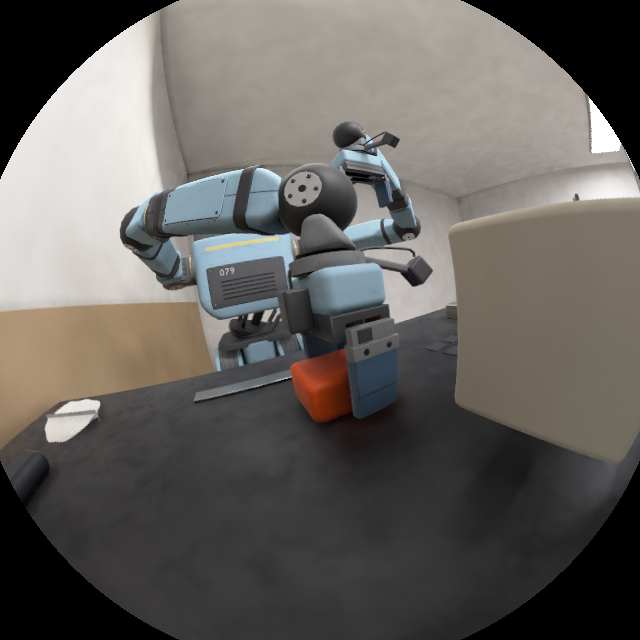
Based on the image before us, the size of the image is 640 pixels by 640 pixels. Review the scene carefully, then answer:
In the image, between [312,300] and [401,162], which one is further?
[401,162]

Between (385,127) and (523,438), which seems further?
(385,127)

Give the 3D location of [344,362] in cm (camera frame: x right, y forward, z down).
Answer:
(2.3, 19.3, 4.0)

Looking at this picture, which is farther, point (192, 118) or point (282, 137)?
point (282, 137)

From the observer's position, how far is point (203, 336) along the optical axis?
97.54 inches

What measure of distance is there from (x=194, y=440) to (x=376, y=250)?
3.78 m

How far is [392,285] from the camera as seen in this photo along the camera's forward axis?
145.50 inches

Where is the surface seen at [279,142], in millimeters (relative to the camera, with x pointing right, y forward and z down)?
(-552, 2118, -2418)

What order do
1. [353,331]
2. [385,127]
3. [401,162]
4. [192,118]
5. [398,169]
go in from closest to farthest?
[353,331], [192,118], [385,127], [401,162], [398,169]

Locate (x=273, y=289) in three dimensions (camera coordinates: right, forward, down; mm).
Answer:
(-170, 752, -111)

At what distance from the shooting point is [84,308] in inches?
14.74

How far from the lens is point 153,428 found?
164 mm

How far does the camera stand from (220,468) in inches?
4.65

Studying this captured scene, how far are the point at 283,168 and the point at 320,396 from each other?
3636 mm

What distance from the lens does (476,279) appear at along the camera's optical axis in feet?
0.22

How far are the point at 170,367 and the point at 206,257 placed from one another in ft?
3.00

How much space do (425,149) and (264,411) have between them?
4.09 m

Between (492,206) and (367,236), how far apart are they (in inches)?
229.92

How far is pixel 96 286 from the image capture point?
0.47m

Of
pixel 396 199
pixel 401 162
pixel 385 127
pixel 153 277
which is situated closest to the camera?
pixel 396 199

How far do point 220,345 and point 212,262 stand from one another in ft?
1.26

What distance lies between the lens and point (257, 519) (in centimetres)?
7.6

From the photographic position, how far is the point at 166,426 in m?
0.17
